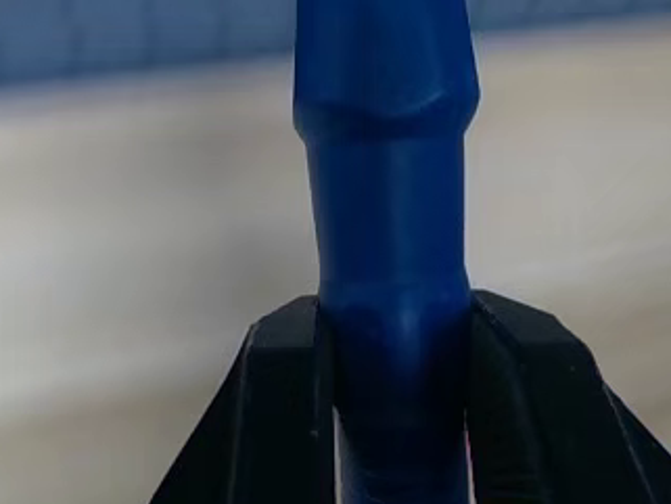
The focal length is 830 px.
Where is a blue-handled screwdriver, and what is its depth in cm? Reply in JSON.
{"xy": [383, 164], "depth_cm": 8.8}
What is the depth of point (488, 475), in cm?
8.4
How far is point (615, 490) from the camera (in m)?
0.07
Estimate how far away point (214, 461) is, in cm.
7.1
